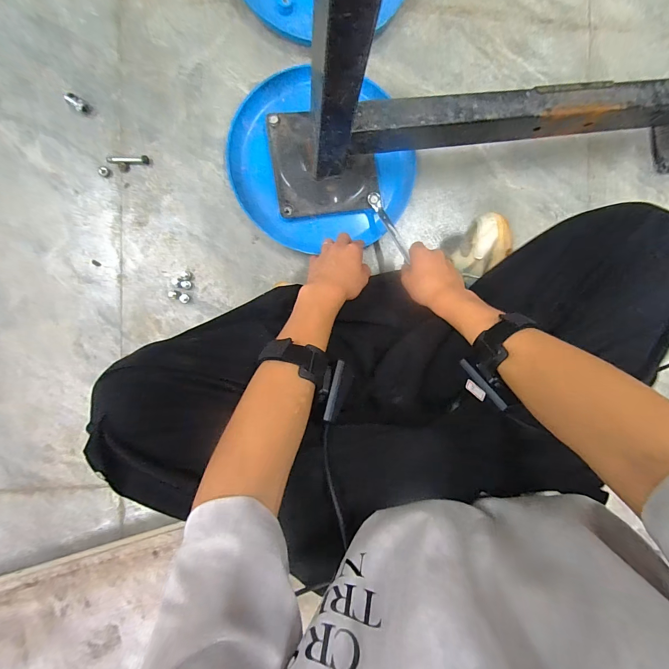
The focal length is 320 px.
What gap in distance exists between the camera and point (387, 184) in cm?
52.6

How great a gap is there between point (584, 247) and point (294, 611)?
0.413 m

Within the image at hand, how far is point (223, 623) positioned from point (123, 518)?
46.9 cm

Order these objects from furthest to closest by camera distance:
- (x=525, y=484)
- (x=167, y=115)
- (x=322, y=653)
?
(x=167, y=115) → (x=525, y=484) → (x=322, y=653)

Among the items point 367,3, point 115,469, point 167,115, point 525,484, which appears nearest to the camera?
point 367,3

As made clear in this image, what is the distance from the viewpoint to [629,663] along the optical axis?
0.141 metres

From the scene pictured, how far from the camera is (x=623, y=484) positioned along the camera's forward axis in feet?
0.688

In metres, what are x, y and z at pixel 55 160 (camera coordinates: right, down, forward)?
(-0.427, -0.269, 0.493)

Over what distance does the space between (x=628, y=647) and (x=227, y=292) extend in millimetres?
533

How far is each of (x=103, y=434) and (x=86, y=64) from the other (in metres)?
0.574

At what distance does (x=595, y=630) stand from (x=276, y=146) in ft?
1.947

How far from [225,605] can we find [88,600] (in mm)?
512

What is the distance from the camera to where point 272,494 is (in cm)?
26.2

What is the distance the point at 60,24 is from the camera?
482 millimetres

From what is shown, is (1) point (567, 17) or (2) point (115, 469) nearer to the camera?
(2) point (115, 469)

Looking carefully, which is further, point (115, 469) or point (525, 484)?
point (525, 484)

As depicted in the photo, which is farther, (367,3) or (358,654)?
(367,3)

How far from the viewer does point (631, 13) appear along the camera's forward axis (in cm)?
54.4

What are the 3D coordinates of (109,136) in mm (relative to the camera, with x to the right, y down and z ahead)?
(-352, -314, 500)

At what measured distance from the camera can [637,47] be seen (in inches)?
21.93

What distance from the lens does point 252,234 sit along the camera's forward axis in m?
0.520

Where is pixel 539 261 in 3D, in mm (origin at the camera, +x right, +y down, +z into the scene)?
(236, -85, 353)

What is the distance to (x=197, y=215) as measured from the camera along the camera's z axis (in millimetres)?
516
